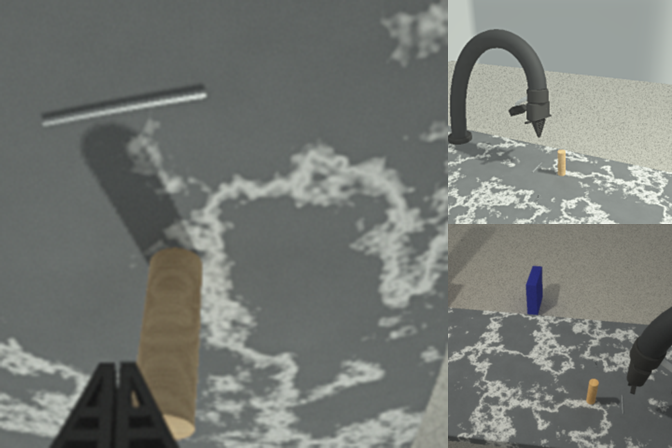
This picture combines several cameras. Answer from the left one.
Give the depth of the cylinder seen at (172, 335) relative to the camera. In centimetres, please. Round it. Roughly 20 cm.
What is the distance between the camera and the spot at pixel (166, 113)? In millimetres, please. Approximately 180 mm.
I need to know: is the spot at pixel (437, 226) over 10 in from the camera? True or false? False
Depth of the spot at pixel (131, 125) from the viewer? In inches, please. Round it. Around 7 in.
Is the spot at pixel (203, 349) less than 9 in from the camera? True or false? False
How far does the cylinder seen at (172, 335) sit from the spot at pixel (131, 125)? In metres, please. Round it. About 0.08 m apart.
